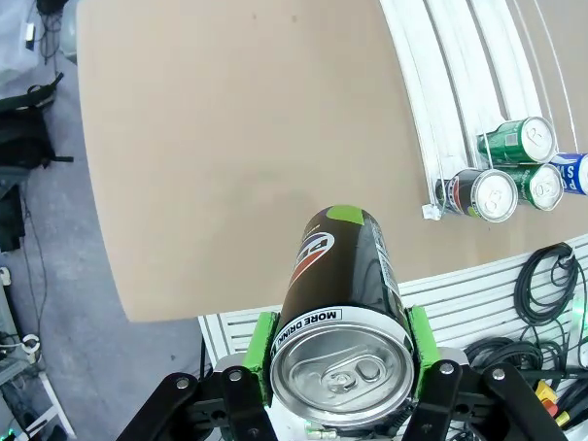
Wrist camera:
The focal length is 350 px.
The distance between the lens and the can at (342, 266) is 141 millimeters.
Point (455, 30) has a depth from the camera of 429 millimeters.
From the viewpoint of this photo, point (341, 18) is 447 millimeters away.
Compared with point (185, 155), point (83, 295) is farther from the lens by 1026 millimeters.
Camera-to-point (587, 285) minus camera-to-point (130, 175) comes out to 94 millimeters.
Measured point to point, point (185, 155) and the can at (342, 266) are 410 millimeters apart.
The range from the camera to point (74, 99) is 1385 millimeters.
